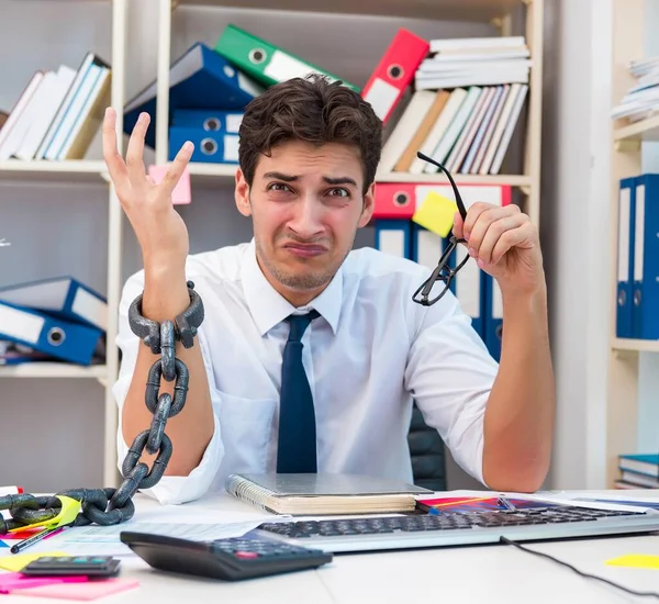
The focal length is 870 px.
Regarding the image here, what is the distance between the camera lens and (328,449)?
160 cm

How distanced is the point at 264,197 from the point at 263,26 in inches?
44.8

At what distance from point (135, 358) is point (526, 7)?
165cm

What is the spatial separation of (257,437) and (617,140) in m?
1.15

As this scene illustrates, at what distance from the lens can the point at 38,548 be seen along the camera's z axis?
0.84m

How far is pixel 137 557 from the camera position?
795 millimetres

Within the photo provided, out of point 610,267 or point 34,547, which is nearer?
point 34,547

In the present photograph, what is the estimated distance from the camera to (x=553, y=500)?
3.86 feet

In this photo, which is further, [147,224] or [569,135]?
[569,135]

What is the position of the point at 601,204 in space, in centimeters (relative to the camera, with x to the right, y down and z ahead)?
(65, -23, 209)

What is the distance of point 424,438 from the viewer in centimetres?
198

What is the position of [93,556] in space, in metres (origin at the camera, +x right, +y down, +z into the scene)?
(-0.21, 0.23, 0.78)

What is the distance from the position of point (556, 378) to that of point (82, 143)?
1.42m

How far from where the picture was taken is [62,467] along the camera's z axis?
8.17 feet

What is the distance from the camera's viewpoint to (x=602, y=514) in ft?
3.32

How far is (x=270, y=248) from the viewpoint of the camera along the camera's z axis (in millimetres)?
1589

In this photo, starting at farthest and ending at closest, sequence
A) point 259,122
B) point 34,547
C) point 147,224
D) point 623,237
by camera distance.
point 623,237 → point 259,122 → point 147,224 → point 34,547

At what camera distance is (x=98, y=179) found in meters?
2.42

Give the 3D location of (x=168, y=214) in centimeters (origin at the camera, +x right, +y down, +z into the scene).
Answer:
(-21, -12, 114)

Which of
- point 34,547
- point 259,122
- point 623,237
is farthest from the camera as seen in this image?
point 623,237

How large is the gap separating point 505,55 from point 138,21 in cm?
105

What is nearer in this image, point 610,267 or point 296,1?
point 610,267

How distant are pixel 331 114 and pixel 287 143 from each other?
97mm
